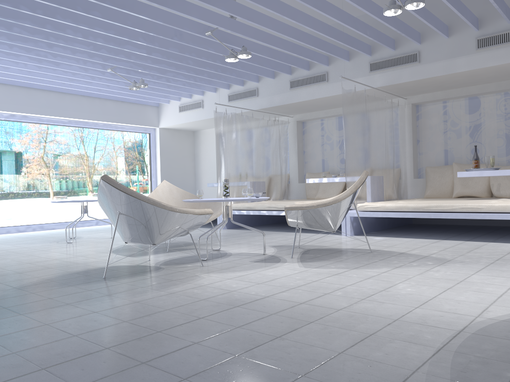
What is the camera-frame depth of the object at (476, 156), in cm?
541.4
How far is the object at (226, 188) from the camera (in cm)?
422.2
